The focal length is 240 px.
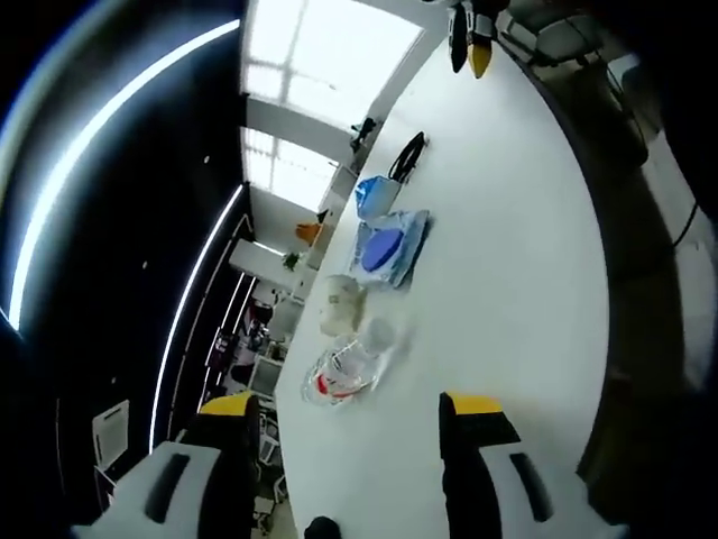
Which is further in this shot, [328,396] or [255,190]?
[255,190]

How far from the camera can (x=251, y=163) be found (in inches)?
160.72

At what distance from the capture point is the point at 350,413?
0.881ft

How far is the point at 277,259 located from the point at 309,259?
2.292 meters

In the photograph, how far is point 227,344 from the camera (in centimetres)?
318.2

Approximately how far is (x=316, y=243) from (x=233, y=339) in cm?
201.7

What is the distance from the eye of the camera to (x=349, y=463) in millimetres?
215

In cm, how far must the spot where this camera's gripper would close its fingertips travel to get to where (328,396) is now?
15.8

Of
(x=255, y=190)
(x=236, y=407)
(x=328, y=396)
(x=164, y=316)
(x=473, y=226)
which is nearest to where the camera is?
(x=236, y=407)

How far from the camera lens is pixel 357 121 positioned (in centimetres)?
252.1

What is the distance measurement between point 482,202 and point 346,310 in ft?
0.822

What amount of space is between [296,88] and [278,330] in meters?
3.109

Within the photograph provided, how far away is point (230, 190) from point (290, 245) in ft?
7.696

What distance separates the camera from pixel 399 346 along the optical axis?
0.772 feet

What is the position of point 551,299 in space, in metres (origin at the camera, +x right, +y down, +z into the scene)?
(0.110, 0.007, 0.099)

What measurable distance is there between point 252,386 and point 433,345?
8.784ft

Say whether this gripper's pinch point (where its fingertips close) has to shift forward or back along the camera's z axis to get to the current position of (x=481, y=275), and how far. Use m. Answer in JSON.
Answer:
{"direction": "forward", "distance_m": 0.040}

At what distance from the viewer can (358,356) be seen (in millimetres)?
227

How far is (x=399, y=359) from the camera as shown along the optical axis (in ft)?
0.741

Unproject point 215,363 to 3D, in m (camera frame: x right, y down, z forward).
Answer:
(-2.089, 1.160, 3.023)

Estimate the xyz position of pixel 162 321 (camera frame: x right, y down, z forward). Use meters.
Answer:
(-3.377, 0.623, 3.138)

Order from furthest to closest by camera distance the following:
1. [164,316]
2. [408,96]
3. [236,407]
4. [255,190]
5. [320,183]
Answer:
[255,190]
[320,183]
[164,316]
[408,96]
[236,407]

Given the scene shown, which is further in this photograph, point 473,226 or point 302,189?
point 302,189

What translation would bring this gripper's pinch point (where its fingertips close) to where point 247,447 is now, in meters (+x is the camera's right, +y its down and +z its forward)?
(-0.038, 0.011, -0.056)

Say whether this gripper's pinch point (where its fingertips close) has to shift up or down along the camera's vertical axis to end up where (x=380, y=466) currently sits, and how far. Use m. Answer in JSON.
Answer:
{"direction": "down", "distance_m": 0.112}

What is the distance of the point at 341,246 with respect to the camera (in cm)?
83.9

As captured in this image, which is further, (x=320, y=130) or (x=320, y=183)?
(x=320, y=183)
